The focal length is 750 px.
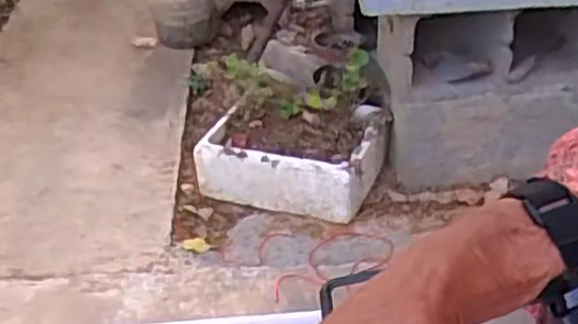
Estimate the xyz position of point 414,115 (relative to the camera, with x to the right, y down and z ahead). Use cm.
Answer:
(22.5, -8.2, 135.6)

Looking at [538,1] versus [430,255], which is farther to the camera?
[538,1]

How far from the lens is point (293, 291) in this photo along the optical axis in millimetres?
1198

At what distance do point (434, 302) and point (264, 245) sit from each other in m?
1.02

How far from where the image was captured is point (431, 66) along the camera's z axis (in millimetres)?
1373

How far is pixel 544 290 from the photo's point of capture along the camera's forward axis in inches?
13.80

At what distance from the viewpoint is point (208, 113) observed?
5.591ft

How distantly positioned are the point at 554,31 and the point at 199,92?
2.585ft

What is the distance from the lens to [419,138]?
1.39m

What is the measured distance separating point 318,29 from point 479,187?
2.499ft

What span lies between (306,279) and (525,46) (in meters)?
0.59

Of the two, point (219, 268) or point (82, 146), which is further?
point (82, 146)

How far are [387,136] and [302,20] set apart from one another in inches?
29.38

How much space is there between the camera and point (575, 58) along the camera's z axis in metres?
1.34

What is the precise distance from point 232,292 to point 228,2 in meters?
1.08

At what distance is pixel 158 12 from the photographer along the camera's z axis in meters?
1.91

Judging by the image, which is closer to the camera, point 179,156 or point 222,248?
point 222,248

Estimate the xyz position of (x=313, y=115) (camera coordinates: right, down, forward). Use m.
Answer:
(0.047, -0.088, 1.449)

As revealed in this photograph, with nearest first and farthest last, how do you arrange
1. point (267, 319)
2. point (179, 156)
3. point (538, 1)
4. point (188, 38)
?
point (267, 319)
point (538, 1)
point (179, 156)
point (188, 38)

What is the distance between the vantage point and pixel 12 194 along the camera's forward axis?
4.759ft

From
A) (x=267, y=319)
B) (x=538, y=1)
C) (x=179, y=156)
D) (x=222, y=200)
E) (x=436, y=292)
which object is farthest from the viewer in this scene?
(x=179, y=156)

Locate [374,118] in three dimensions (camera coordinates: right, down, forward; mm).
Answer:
(163, -84, 1449)

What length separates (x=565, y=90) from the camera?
4.452ft
